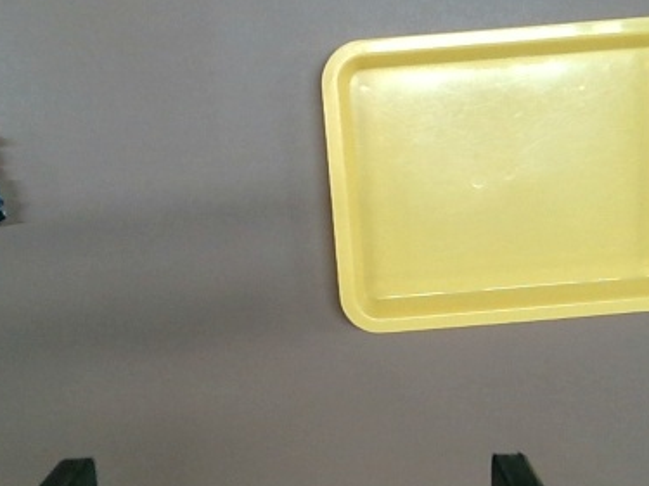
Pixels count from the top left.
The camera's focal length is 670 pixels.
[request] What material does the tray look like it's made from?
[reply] Shiny, hard plastic
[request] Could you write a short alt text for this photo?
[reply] A shallow yellow tray lies on a plain grey surface, with two dark gripper tips showing at the bottom edge.
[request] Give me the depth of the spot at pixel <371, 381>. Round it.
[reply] about 66 cm
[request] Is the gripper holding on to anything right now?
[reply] No, its two dark tips are apart with nothing between them.
